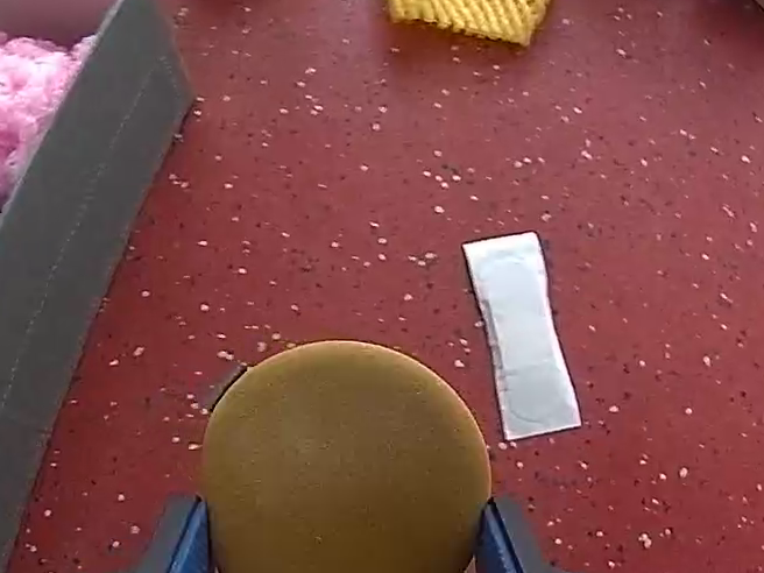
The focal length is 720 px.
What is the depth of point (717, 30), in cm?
33.5
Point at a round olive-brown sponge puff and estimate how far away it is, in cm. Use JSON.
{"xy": [346, 478], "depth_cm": 11.2}
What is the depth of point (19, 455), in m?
0.277
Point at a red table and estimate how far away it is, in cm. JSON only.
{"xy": [745, 139], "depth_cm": 31.7}
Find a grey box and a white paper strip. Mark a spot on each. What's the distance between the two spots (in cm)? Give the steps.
Grey box: pixel (59, 277), depth ≈ 27.1 cm
White paper strip: pixel (518, 337), depth ≈ 29.8 cm
Offset across the image ≈ 18.9 cm
Depth offset = 29.8 − 27.1 = 2.7 cm
Total distance = √(offset across the image² + depth offset²) = √(18.9² + 2.7²) = 19.1 cm
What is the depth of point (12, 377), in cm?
25.5
